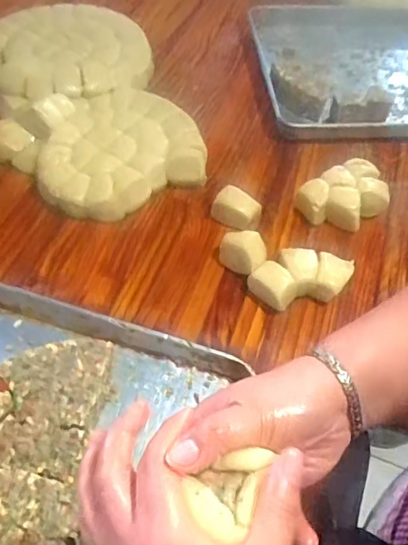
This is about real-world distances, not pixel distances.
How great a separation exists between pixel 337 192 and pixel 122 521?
2.000ft

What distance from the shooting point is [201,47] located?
106.3 centimetres

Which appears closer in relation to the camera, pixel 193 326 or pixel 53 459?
pixel 53 459

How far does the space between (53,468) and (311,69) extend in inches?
35.54

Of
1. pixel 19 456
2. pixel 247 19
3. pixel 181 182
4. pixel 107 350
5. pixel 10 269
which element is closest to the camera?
pixel 19 456

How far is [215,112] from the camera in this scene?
924mm

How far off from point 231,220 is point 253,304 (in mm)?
153

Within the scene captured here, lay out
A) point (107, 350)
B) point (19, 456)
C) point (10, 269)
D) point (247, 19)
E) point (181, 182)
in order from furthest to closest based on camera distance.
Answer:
1. point (247, 19)
2. point (181, 182)
3. point (10, 269)
4. point (107, 350)
5. point (19, 456)

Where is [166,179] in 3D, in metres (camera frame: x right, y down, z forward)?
(-0.059, -0.149, 0.794)

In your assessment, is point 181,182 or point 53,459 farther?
point 181,182

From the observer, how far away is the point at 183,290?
0.707m

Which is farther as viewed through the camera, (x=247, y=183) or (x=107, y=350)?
(x=247, y=183)

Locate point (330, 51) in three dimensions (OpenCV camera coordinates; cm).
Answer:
(27.6, -48.2, 105.3)

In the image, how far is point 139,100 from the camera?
2.862 feet

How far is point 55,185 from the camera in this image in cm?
75.1

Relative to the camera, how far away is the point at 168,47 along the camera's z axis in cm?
106.6

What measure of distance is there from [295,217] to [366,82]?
0.440 metres

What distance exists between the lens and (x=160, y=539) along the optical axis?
0.255m

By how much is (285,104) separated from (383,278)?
0.399m

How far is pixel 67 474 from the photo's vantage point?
1.830ft

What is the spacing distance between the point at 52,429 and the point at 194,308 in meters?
0.228

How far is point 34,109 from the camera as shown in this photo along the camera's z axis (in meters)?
0.792

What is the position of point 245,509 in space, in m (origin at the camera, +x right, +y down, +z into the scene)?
(0.022, 0.123, 0.268)
